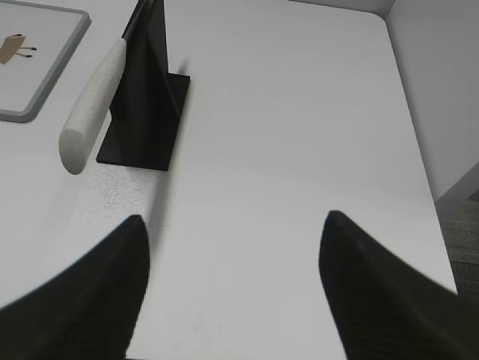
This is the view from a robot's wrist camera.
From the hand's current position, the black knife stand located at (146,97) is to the left.
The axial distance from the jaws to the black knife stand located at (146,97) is 29 cm.
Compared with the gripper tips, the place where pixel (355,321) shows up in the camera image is lower.
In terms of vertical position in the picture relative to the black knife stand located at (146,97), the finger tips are further down.
